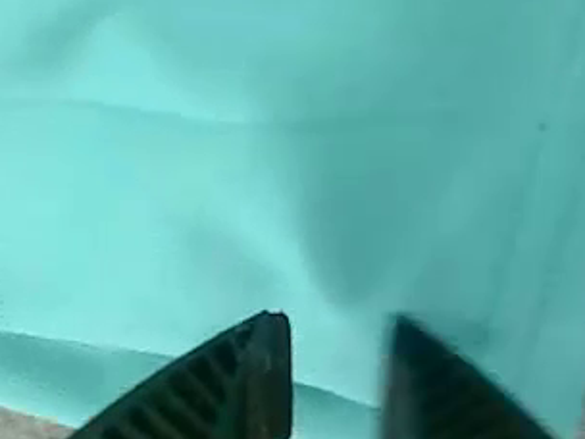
The depth of the teal shirt near (199, 27) is 0.124 metres.
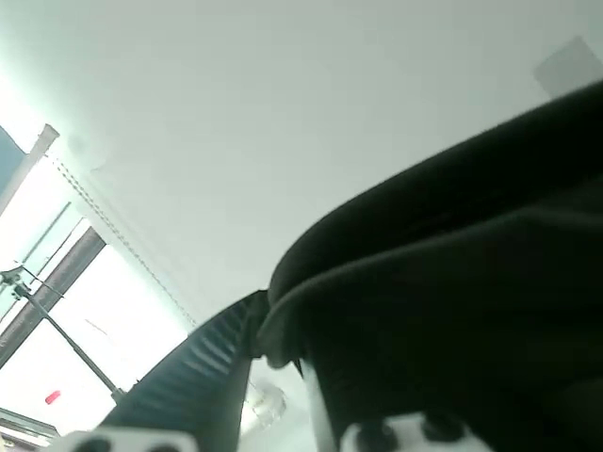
The depth of the surface at (284, 88) is 0.612 metres.
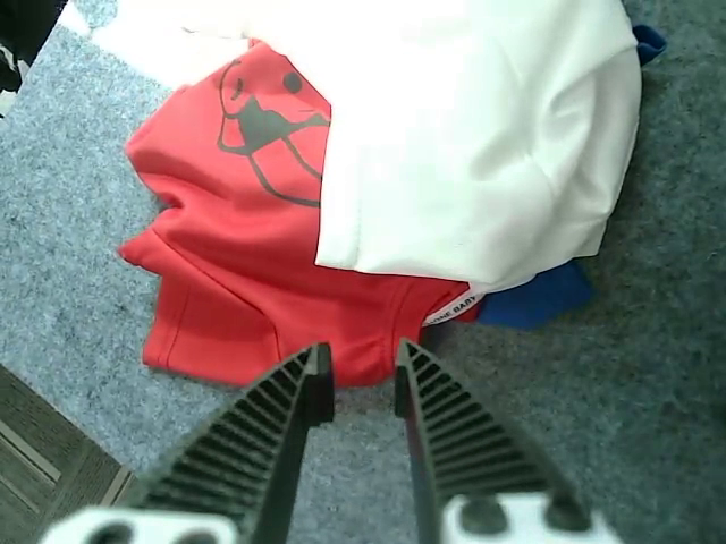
The depth of the red printed shirt near (250, 285) is 0.256 metres.
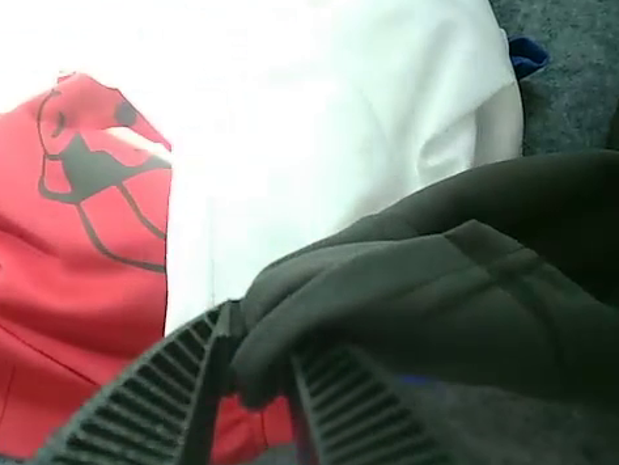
The depth of the surface at (135, 261) is 0.221 metres.
